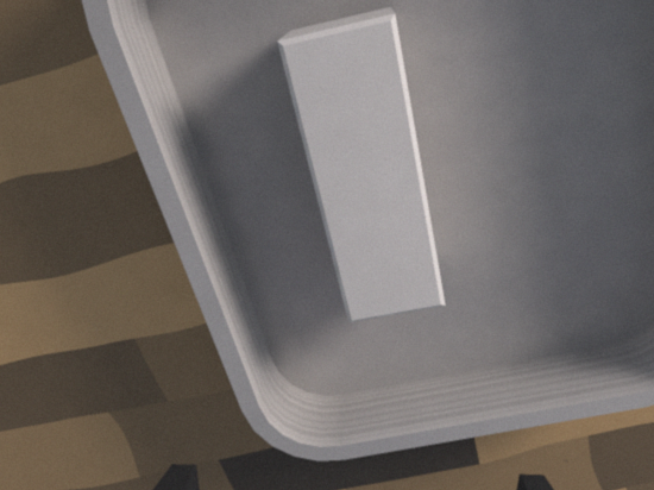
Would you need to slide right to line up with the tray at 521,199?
yes
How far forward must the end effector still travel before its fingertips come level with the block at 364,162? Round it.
about 6 centimetres
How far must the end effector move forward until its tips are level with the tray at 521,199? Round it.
about 10 centimetres
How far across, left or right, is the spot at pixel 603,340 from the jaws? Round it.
right by 9 centimetres
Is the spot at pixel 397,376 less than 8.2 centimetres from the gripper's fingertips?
no
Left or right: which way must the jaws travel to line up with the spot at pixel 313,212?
left
